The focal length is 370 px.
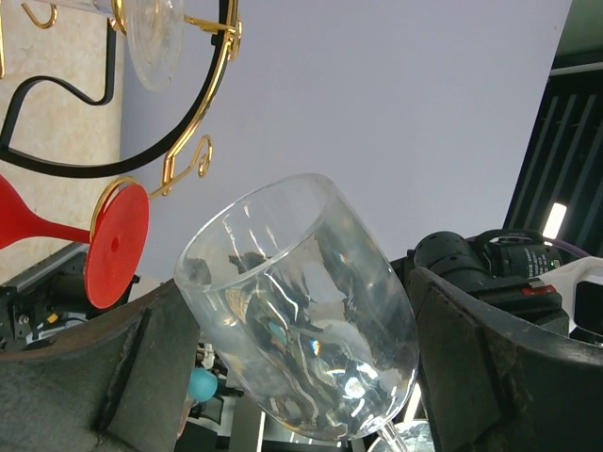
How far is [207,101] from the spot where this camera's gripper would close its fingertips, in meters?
0.195

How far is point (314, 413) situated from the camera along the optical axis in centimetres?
11.0

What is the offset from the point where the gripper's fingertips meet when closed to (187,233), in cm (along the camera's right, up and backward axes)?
(-29.2, 0.3, -75.6)

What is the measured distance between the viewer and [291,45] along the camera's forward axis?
79.1 cm

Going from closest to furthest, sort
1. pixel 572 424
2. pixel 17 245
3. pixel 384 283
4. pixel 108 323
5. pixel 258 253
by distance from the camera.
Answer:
pixel 572 424 < pixel 108 323 < pixel 384 283 < pixel 258 253 < pixel 17 245

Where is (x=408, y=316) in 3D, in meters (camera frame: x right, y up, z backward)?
(0.033, -0.030, -0.120)

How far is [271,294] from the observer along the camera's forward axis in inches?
4.14

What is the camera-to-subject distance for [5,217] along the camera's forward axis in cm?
21.2

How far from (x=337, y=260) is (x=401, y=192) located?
0.821 m

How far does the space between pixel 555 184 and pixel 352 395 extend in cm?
267.8

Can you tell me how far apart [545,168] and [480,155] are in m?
1.899

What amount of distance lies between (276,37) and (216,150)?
10.98 inches

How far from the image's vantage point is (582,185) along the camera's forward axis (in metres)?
2.055

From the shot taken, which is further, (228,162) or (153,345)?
(228,162)

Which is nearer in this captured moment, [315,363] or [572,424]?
[572,424]

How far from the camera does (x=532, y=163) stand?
252.3 cm

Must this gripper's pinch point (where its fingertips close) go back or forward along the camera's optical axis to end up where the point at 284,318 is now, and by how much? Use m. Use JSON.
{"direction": "back", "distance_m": 0.043}

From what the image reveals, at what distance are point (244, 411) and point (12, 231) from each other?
43.81 inches

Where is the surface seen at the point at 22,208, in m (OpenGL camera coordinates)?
(-0.168, 0.011, -0.216)

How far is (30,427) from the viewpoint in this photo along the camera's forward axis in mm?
59

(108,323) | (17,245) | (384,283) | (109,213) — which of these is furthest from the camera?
(17,245)

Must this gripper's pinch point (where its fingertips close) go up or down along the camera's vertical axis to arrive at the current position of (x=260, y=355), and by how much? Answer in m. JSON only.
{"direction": "down", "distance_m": 0.018}

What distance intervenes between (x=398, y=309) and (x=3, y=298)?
1.851 ft

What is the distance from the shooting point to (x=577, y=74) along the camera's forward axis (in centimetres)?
216.5

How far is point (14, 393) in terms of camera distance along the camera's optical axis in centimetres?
5.3

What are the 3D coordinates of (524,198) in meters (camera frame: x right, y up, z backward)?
(1.525, 0.199, -2.553)

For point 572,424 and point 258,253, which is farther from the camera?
point 258,253
